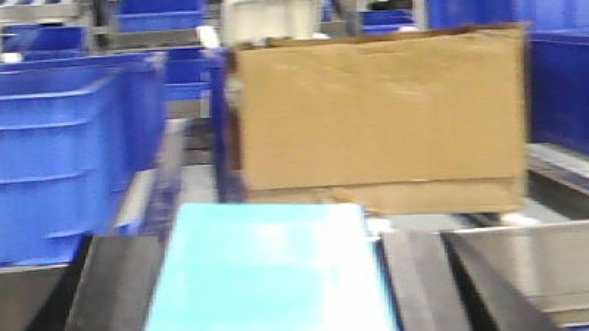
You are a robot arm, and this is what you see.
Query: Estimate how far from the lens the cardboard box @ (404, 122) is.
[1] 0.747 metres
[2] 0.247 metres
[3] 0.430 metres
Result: [1] 0.747 metres
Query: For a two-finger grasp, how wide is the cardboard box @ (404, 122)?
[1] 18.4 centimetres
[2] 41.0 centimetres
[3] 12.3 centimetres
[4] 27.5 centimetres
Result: [1] 18.4 centimetres
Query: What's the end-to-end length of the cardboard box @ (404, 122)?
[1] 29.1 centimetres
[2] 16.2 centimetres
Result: [1] 29.1 centimetres
